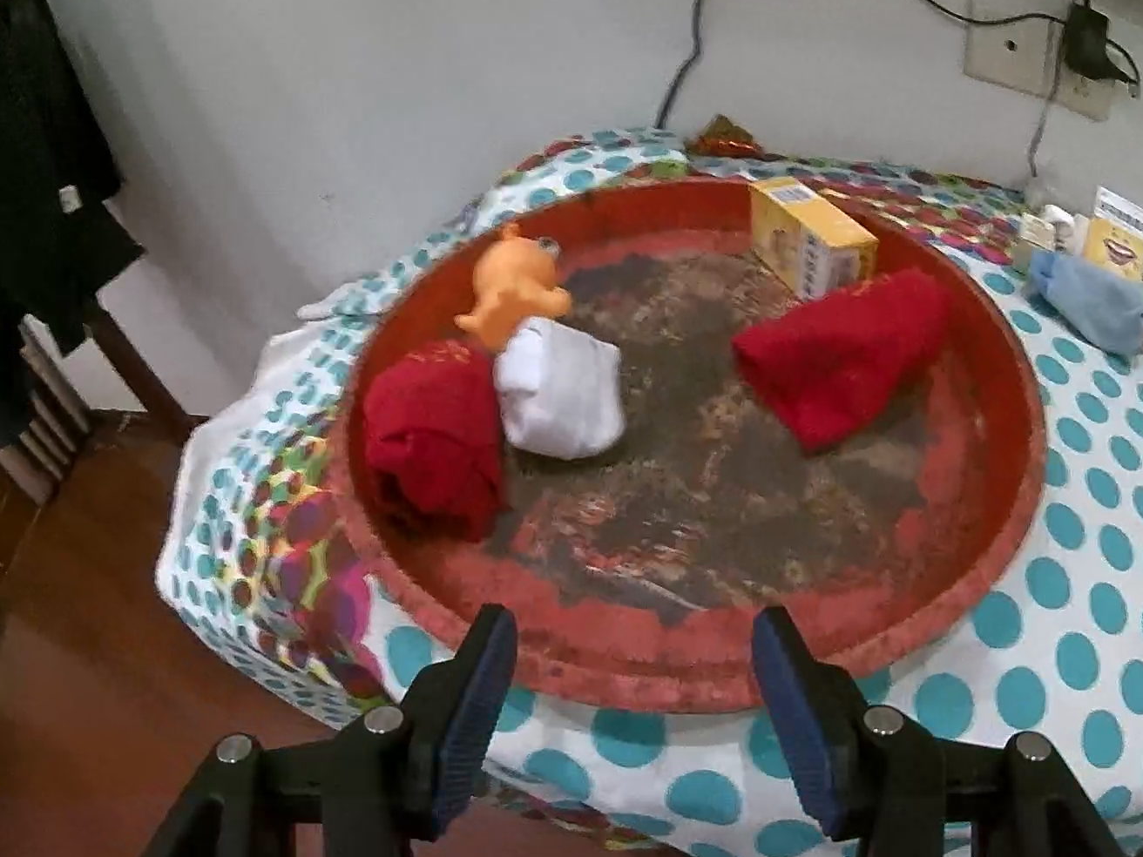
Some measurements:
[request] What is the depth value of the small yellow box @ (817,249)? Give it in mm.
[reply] 245 mm
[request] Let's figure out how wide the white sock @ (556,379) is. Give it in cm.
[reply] 5 cm
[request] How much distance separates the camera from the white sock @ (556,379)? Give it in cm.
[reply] 21 cm
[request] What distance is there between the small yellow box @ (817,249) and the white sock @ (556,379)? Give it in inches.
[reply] 6 in
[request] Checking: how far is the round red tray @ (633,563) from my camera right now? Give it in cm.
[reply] 20 cm
